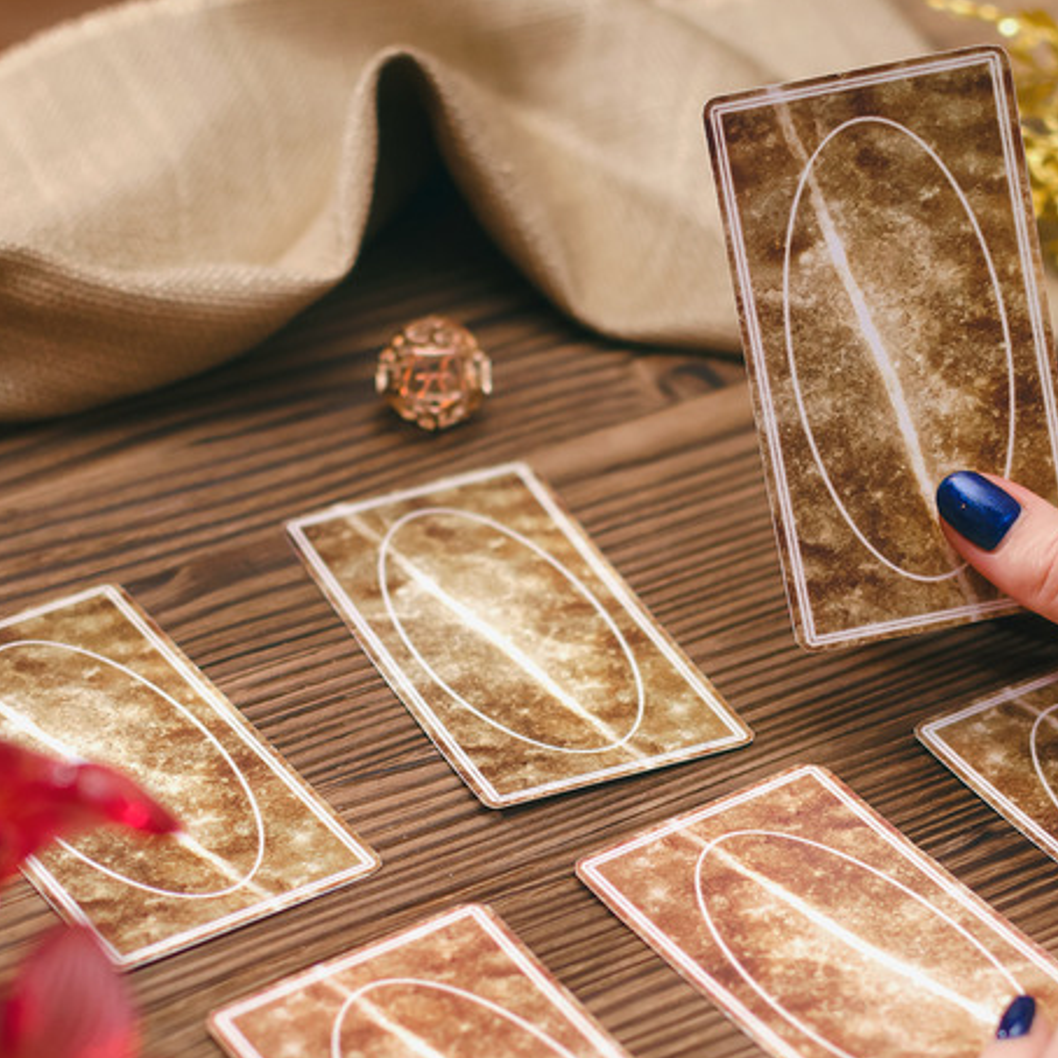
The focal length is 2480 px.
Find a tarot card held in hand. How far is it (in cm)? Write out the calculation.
Position in the image: (889, 327)
Endpoints: (879, 71), (898, 630)
Apparent size = sqrt((898 - 879)^2 + (630 - 71)^2) = 559 px
Real size ≈ 12.3 cm
Distance = focal length * real size / apparent size = 2480 * 12.3 / 559 = 54.6 cm
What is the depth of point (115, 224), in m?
0.640
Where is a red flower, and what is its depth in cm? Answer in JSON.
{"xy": [1, 788], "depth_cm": 37.1}
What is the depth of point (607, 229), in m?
0.685
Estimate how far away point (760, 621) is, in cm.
58.6
